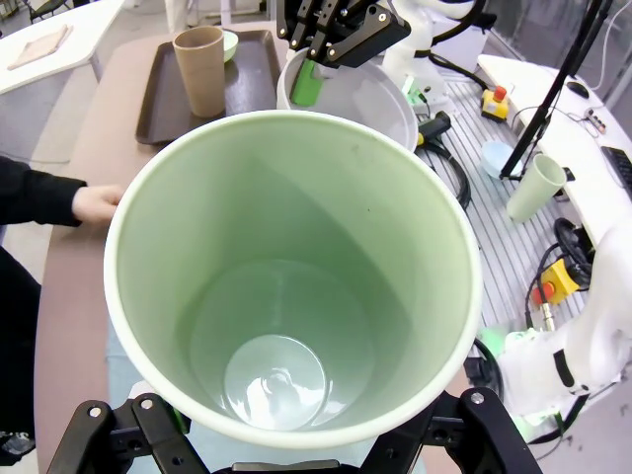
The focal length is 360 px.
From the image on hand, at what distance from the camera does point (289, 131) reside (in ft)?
0.351

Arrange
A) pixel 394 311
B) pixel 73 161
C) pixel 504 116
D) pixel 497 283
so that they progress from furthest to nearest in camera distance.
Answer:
pixel 504 116
pixel 497 283
pixel 73 161
pixel 394 311

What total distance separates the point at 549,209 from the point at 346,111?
764mm

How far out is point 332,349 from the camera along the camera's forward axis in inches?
6.55

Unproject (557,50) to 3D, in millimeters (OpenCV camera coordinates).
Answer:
(2298, -1805, 2467)

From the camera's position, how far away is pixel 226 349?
0.163 metres

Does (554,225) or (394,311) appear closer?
(394,311)

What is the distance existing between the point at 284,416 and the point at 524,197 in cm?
74.4

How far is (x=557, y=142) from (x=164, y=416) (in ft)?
3.635

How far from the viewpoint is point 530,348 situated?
48.6cm

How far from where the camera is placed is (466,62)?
2.187 m

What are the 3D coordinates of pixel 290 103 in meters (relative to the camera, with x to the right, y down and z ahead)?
(-0.018, -0.110, 0.269)

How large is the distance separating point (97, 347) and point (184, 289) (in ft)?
1.302

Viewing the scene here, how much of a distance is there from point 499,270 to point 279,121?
0.711 meters

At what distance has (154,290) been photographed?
3.78 inches

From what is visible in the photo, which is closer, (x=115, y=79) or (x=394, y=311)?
(x=394, y=311)

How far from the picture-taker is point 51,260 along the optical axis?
18.15 inches

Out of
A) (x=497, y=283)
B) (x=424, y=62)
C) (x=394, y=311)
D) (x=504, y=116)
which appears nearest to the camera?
(x=394, y=311)

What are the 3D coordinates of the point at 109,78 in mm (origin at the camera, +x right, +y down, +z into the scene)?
(-490, -393, 700)

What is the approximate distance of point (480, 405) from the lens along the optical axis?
87 millimetres

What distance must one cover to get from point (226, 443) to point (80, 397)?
0.680ft

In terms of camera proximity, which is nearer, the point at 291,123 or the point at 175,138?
the point at 291,123

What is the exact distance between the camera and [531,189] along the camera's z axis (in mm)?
663
